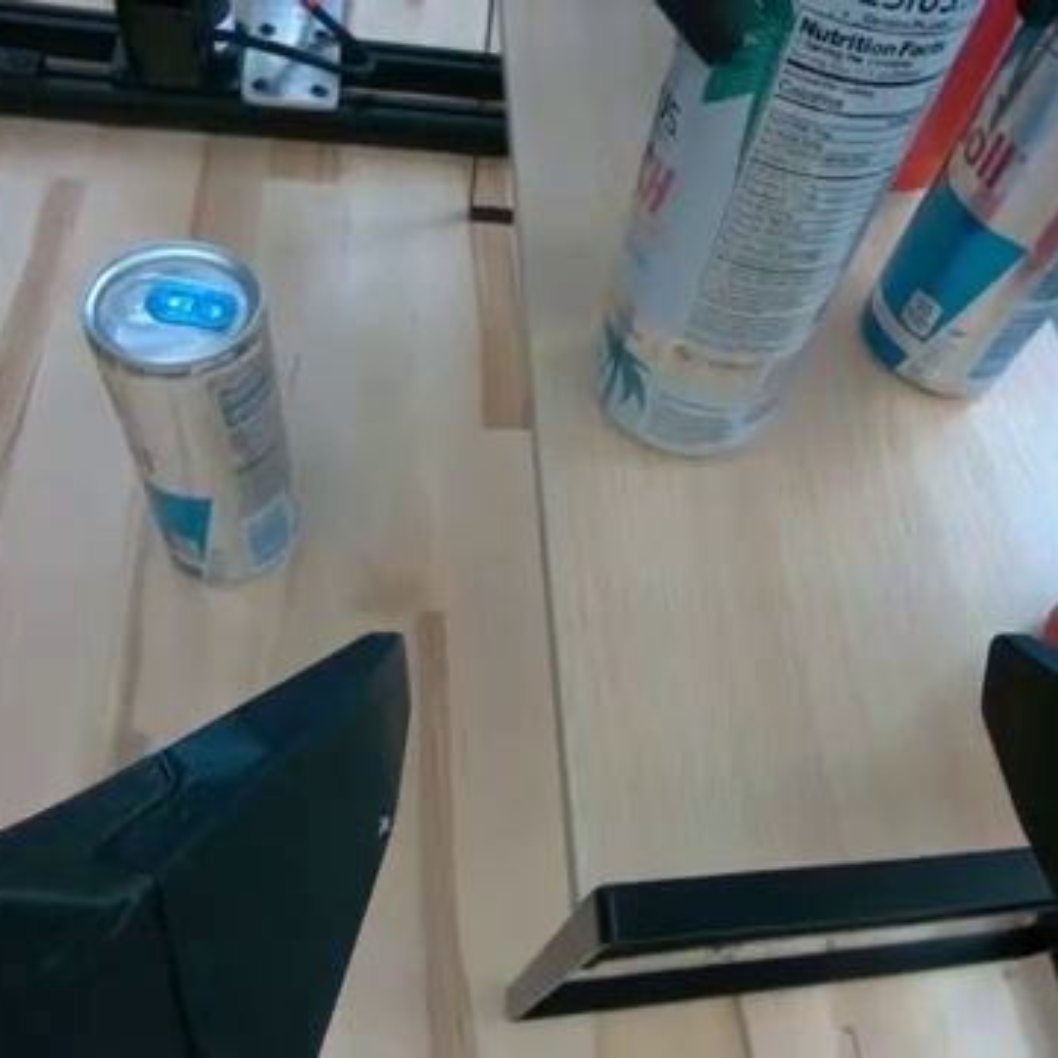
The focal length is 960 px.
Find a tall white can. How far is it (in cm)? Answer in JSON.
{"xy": [786, 127], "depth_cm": 19.3}
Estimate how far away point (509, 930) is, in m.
0.339
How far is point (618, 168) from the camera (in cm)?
35.2
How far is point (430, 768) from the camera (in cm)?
36.4
